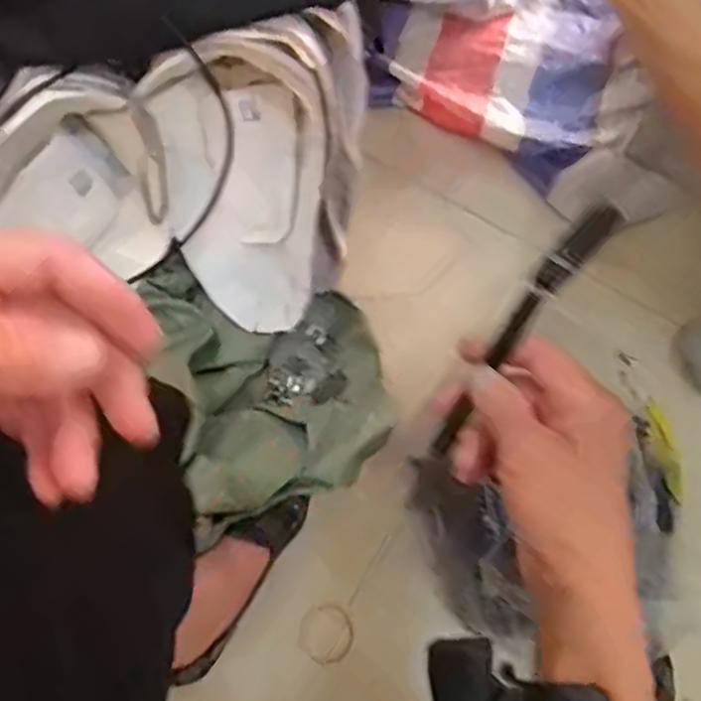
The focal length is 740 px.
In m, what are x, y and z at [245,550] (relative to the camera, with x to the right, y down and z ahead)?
(-0.092, 0.176, 0.651)

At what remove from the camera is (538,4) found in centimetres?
87.2

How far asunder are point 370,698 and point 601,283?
505 mm

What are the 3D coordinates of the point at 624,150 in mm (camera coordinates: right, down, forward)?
(295, -216, 801)

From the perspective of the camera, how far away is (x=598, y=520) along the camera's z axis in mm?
297

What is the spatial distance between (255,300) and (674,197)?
454mm

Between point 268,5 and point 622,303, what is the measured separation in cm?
48.9

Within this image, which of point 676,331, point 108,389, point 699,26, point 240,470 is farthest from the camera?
point 676,331

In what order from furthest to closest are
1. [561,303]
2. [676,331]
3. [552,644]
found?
1. [561,303]
2. [676,331]
3. [552,644]

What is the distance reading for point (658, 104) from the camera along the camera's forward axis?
817mm

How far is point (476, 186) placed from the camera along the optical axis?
0.836 meters

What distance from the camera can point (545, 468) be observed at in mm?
315

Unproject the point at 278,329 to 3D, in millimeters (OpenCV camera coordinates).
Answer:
(-71, -21, 727)

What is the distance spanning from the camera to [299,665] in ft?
2.258

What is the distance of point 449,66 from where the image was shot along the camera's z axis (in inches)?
33.42

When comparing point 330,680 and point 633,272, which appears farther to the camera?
point 633,272

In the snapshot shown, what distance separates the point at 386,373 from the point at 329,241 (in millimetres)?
140

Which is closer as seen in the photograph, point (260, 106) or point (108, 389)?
point (108, 389)

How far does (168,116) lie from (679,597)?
61.0cm

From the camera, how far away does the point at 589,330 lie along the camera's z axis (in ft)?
2.799

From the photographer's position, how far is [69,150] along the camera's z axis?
68.8 cm

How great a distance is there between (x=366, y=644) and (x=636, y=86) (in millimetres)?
660

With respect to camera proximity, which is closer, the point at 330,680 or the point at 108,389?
the point at 108,389
